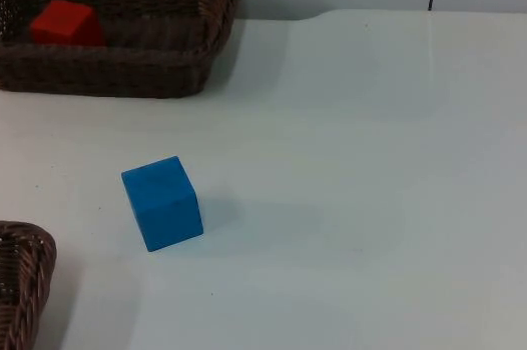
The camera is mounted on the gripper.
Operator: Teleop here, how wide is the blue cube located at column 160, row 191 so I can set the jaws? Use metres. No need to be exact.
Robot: 0.05 m.
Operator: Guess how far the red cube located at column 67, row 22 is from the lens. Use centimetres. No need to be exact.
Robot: 61 cm.
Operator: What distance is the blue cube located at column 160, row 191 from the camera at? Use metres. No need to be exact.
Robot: 0.48 m.
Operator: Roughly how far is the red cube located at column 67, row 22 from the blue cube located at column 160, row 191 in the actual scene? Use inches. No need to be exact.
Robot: 10 in.
